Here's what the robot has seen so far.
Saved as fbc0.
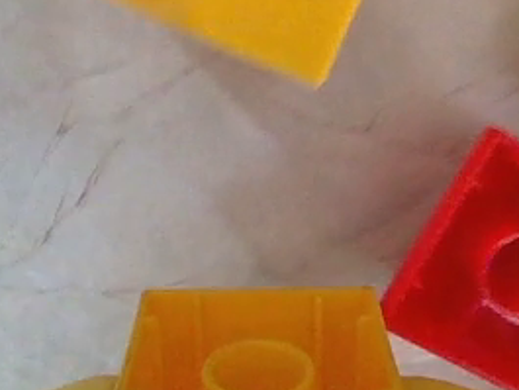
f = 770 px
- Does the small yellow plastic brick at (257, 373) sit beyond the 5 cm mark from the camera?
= Yes
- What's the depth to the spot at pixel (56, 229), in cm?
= 12.9
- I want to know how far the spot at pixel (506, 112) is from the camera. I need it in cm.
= 12.5
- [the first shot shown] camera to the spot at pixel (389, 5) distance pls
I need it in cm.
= 12.0
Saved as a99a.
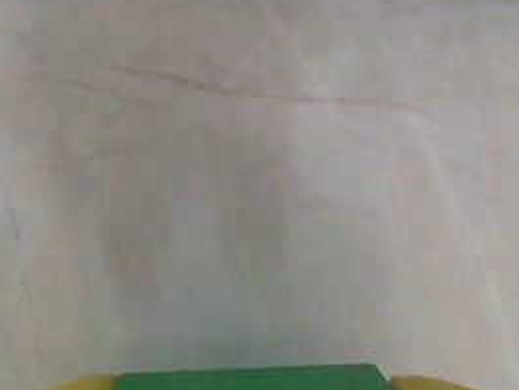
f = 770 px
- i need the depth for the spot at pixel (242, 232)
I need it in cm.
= 10.7
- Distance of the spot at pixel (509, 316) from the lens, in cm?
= 11.6
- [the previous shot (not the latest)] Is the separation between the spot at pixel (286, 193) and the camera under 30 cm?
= Yes
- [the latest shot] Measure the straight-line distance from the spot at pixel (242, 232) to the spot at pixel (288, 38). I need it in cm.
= 2.8
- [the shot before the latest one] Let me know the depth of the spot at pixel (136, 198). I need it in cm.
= 12.8
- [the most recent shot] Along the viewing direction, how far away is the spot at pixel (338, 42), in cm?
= 10.6
